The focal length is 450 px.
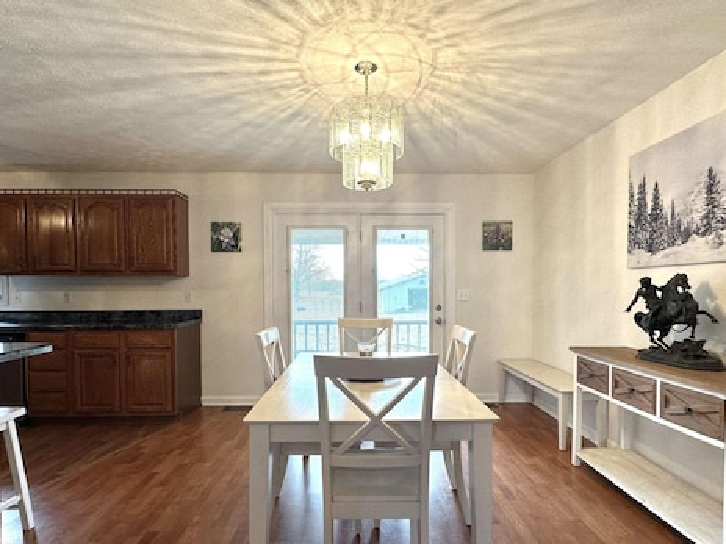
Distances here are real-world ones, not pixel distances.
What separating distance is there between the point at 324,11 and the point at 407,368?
1.52 m

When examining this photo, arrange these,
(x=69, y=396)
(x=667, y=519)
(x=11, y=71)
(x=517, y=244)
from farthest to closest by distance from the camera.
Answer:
(x=517, y=244)
(x=69, y=396)
(x=11, y=71)
(x=667, y=519)

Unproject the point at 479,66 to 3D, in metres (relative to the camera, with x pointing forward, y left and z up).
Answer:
(2.41, -0.60, 1.05)

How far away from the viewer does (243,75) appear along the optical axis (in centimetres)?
254

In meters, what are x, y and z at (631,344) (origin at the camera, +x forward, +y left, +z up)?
(2.94, -1.75, -0.48)

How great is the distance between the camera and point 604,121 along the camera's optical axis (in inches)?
128

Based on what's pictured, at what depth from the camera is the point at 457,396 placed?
1865mm

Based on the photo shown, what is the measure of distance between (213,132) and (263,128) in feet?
1.31

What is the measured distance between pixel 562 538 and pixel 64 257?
177 inches

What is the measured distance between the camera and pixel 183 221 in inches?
175

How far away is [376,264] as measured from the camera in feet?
15.0

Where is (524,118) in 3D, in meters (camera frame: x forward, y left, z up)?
(3.16, -1.10, 1.04)

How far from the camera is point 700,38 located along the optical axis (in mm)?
2194

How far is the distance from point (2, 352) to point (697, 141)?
11.8 feet

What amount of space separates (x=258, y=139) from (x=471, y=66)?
5.95 ft

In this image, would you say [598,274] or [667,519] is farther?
[598,274]

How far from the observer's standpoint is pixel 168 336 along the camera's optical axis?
3.96 meters

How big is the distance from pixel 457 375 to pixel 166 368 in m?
2.70

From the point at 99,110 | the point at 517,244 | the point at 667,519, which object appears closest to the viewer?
the point at 667,519

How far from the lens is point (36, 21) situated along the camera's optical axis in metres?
2.05

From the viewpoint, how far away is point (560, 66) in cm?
243

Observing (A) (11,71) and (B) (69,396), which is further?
(B) (69,396)
